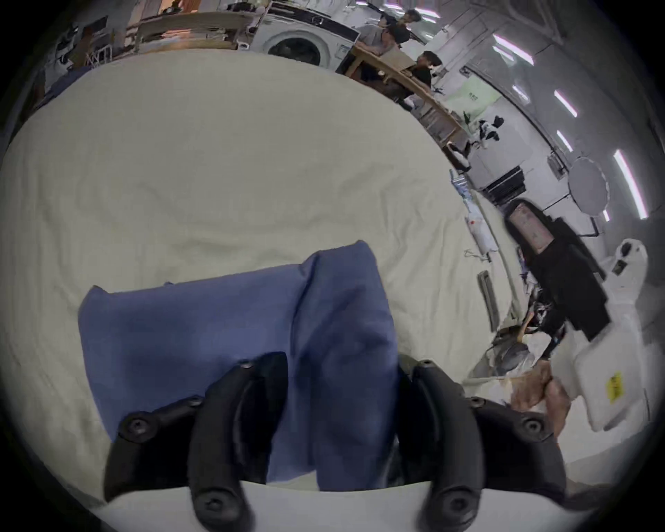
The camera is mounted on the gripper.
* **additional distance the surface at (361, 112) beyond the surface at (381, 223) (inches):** 7.2
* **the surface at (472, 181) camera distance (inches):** 140.8
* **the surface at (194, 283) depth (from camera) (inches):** 5.1
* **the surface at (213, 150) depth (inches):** 7.1
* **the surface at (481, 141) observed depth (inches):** 95.4
